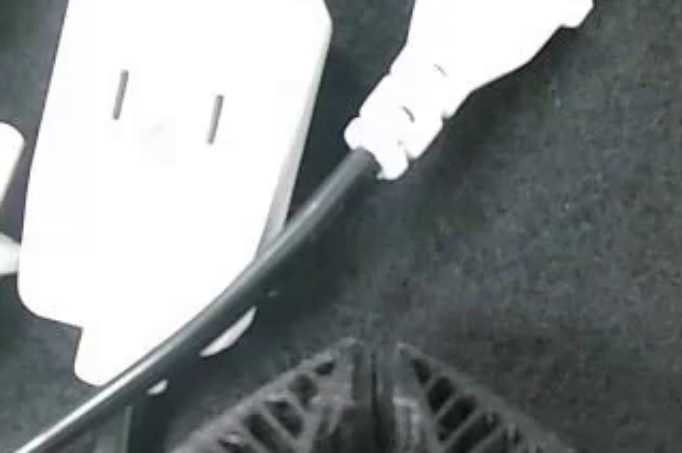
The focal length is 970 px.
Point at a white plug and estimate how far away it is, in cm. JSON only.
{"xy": [189, 60], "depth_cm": 11.9}
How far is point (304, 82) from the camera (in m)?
0.122
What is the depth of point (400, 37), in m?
0.138
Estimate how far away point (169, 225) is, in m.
0.119
